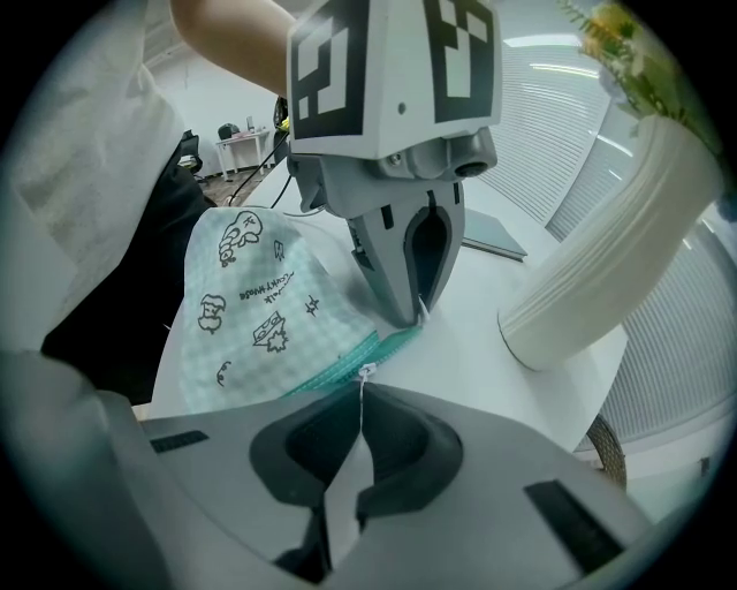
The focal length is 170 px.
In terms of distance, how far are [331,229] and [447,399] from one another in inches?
9.15

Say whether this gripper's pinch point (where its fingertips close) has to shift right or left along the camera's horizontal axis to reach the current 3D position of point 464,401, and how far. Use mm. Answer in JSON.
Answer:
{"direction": "right", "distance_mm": 84}

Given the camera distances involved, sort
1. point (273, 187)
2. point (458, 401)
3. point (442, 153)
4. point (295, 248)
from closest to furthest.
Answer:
1. point (442, 153)
2. point (458, 401)
3. point (295, 248)
4. point (273, 187)

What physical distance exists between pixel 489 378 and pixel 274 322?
6.89 inches

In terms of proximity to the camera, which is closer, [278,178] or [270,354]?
[270,354]

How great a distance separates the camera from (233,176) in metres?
2.489

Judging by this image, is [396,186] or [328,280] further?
[328,280]

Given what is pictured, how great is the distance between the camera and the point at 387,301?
129 millimetres

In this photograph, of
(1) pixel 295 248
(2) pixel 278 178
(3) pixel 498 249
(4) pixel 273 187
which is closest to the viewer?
(1) pixel 295 248

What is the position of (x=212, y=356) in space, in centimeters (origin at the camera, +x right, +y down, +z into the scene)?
(-9.2, 3.7, 8.1)

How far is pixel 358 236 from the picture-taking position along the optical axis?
96 millimetres

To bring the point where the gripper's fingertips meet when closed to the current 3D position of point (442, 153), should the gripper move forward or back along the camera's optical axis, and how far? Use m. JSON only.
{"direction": "back", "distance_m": 0.033}

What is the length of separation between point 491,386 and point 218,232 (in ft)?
0.842

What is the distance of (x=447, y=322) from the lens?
156 mm

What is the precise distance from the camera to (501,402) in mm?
110

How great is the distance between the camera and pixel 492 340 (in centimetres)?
14.8

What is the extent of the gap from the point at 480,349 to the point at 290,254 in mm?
192

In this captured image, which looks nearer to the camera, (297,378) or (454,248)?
(297,378)

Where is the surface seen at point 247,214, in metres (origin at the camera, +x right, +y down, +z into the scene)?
(-0.087, -0.060, 0.107)

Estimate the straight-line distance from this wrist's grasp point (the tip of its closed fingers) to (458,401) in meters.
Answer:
0.083

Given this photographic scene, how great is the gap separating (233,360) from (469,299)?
0.219m

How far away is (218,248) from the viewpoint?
0.102 m

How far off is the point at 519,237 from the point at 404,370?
0.451 m

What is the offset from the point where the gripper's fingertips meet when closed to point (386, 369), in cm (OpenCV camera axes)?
(2.3, 0.2, 1.7)

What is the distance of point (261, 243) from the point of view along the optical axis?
0.110m

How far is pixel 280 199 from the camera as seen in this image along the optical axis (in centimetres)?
28.3

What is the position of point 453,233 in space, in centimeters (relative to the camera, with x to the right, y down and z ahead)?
(6.6, -4.7, 11.9)
